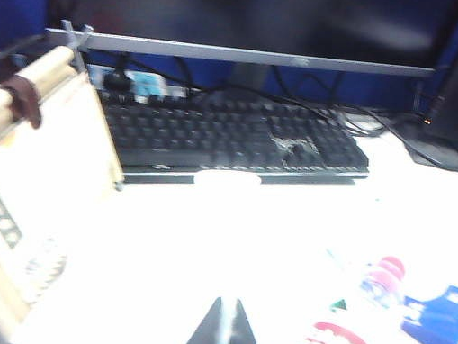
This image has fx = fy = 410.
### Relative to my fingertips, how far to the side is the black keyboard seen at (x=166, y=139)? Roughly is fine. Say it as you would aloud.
Left: eleven centimetres.

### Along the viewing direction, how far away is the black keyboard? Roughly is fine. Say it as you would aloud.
Forty-eight centimetres.

